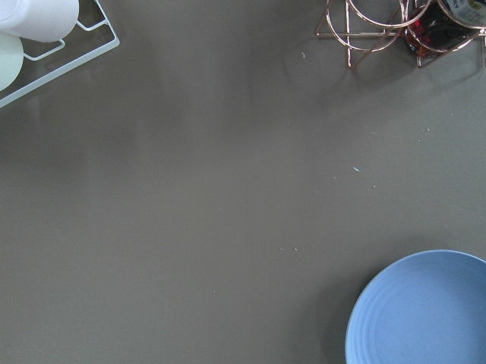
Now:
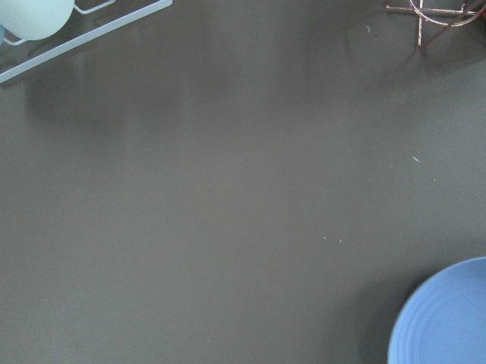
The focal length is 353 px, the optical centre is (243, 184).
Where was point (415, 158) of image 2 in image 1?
[356, 169]
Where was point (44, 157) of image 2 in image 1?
[9, 199]
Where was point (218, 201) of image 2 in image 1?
[180, 225]
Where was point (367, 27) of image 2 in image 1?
[302, 53]
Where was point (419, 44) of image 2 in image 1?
[349, 65]
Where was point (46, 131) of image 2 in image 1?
[9, 174]
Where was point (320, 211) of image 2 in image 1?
[275, 225]
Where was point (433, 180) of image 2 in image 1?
[373, 187]
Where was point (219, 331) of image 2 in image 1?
[193, 345]
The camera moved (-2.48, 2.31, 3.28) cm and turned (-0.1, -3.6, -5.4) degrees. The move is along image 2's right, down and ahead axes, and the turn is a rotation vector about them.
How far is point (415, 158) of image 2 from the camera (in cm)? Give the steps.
Same point in image 1: (356, 169)
Lens distortion: small
Corrected for the turn = (356, 169) rotated by (0.1, 3.6, 5.4) degrees = (382, 180)
Shift in x = 382 - 415 = -33 px
Pixels from centre = 382 - 243 = 139 px
Depth = (focal length · move right - pixels from centre · move ahead) / shift = (353 · (-2.48) - 139 · 3.28) / (-33) = (-875.44 - 455.92) / (-33) = -1331.36 / (-33) = 40.3 cm
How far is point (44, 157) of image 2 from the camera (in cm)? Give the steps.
Same point in image 1: (9, 199)
Lens distortion: small
Corrected for the turn = (9, 199) rotated by (0.1, 3.6, 5.4) degrees = (39, 178)
Shift in y = 178 - 157 = 21 px
Pixels from centre = 178 - 184 = -6 px
Depth = (focal length · move down - pixels from centre · move ahead) / shift = (353 · 2.31 - (-6) · 3.28) / 21 = (815.43 - (-19.68)) / 21 = 835.11 / 21 = 39.8 cm
